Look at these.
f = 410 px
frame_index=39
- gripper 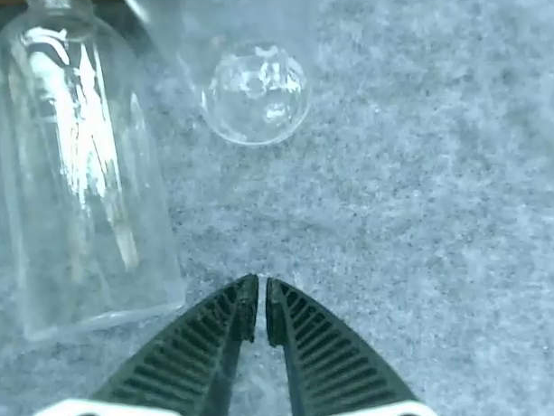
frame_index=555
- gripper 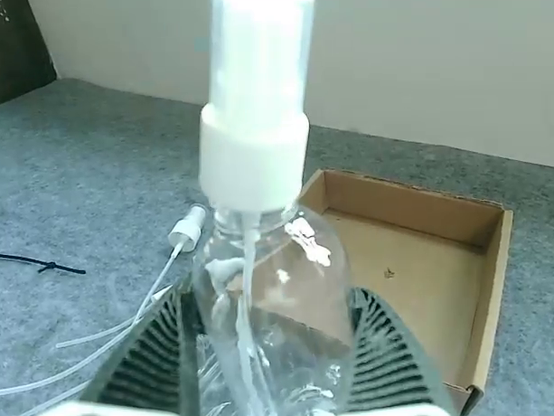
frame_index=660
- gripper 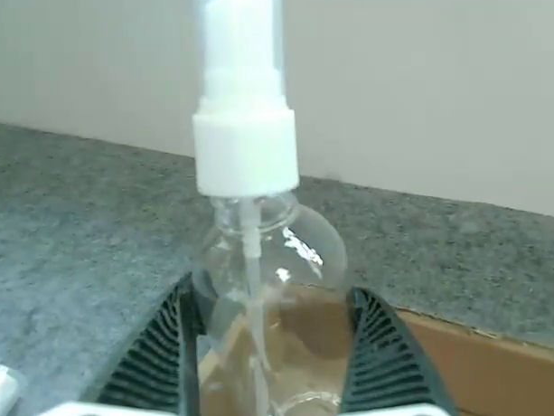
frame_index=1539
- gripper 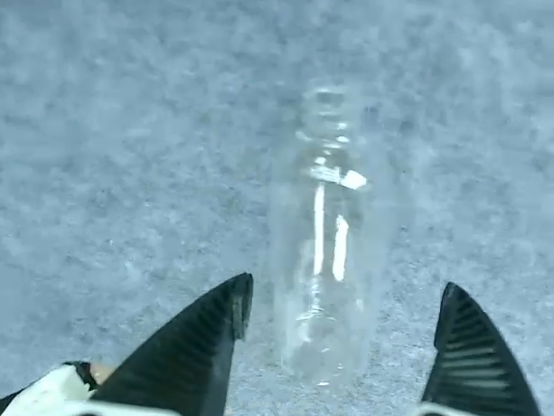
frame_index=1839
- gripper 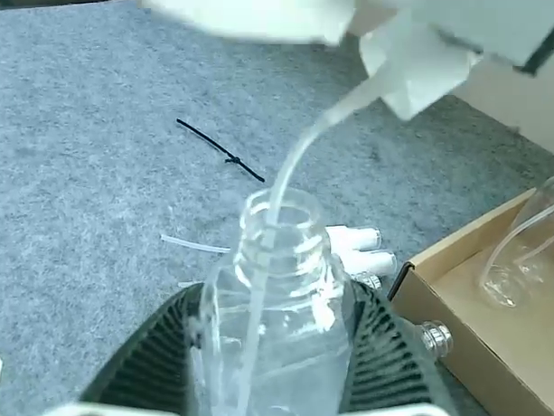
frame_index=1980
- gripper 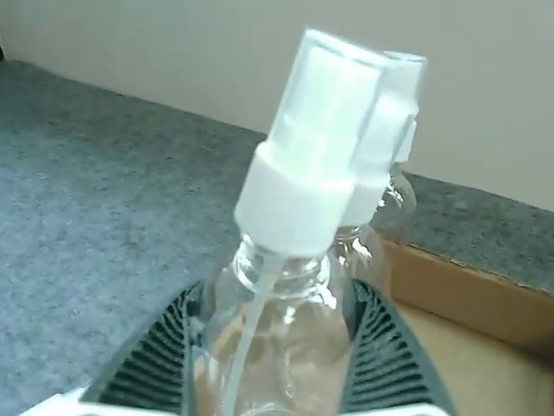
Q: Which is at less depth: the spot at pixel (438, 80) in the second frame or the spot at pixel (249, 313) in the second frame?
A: The spot at pixel (249, 313) in the second frame.
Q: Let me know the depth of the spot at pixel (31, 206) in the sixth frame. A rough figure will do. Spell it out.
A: Thirty-two centimetres.
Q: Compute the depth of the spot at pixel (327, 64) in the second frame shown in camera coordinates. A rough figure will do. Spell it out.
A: Forty-six centimetres.
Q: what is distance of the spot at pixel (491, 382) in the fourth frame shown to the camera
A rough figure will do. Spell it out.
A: Eight centimetres.
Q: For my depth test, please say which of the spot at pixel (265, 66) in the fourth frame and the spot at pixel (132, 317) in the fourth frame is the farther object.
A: The spot at pixel (132, 317) in the fourth frame.
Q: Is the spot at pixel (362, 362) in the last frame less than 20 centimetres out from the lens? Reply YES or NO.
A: YES.
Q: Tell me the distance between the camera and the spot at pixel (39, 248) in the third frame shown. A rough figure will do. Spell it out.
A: Twenty-six centimetres.
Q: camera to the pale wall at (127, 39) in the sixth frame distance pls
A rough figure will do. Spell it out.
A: Forty-five centimetres.
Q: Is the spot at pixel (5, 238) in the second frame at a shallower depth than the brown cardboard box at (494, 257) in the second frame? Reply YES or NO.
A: NO.
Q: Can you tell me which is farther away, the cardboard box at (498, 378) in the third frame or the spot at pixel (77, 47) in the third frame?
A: The spot at pixel (77, 47) in the third frame.
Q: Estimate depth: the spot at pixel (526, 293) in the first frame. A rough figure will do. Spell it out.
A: Thirteen centimetres.
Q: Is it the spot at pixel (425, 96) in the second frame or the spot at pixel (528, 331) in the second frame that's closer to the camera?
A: The spot at pixel (528, 331) in the second frame.
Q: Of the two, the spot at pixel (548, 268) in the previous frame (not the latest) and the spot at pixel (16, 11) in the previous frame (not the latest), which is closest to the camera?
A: The spot at pixel (548, 268) in the previous frame (not the latest).
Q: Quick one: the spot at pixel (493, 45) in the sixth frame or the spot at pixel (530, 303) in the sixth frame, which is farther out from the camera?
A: The spot at pixel (493, 45) in the sixth frame.
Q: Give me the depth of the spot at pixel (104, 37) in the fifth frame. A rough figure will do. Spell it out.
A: Forty-eight centimetres.
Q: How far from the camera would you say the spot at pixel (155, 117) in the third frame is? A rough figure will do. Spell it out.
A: Thirty-five centimetres.
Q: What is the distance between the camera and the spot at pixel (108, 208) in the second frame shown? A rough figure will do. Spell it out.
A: Forty centimetres.
